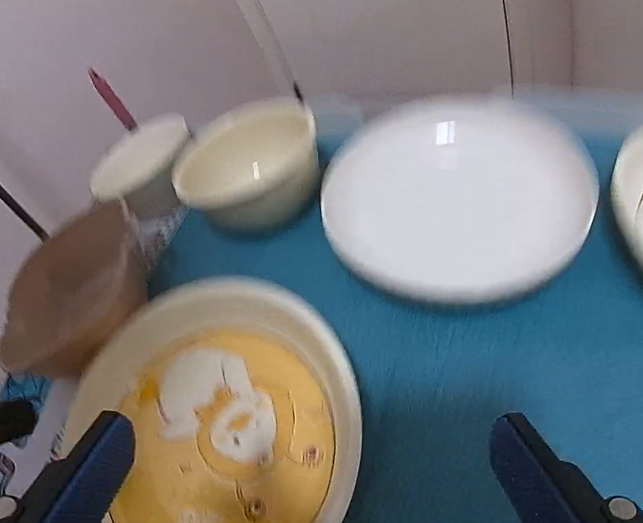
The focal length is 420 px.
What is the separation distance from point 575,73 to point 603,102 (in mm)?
1044

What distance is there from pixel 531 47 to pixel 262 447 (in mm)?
1353

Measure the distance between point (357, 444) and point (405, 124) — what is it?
0.255 meters

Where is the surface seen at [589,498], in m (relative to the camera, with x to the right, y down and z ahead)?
(0.055, 0.046, 0.063)

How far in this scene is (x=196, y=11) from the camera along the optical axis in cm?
110.8

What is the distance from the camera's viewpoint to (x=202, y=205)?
30.8 centimetres

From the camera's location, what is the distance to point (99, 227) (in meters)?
0.365

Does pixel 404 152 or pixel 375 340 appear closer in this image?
pixel 375 340

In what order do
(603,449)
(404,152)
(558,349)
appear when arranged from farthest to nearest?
(404,152), (558,349), (603,449)

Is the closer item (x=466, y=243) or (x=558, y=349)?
(x=558, y=349)

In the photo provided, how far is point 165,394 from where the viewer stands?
270 millimetres

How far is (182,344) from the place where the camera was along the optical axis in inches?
11.29

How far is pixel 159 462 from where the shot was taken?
0.239 meters

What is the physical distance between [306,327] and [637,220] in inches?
9.68

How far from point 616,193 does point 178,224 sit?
1.246ft

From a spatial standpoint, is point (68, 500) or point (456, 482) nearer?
point (68, 500)

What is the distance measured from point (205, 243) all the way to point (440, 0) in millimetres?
1150

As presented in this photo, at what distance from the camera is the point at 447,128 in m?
0.326

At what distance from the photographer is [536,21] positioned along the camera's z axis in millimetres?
1006

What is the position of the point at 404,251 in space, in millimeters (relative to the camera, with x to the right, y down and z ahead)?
(57, -7, 287)

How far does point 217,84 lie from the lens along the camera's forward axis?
1.241m

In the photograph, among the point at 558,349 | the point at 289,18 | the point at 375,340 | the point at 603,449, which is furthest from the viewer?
the point at 289,18

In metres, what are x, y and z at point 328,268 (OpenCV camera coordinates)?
(0.005, 0.005, 0.305)
